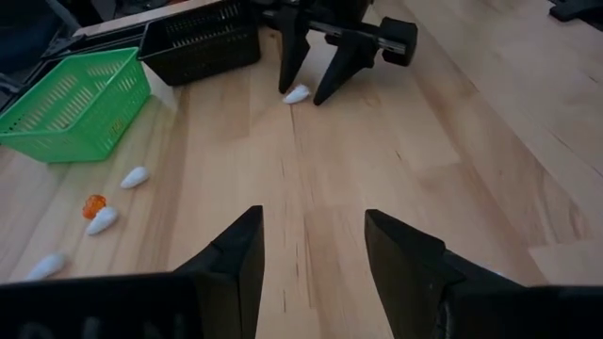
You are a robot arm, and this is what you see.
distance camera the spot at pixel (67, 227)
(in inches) 11.1 inches
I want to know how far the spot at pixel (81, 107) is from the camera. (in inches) 15.7 inches
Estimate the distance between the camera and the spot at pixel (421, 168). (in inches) 9.7 inches
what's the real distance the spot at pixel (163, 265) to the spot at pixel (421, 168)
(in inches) 8.6 inches
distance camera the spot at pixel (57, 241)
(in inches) 10.7 inches
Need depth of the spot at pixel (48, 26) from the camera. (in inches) 63.9 inches
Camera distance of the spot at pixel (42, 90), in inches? 14.1 inches
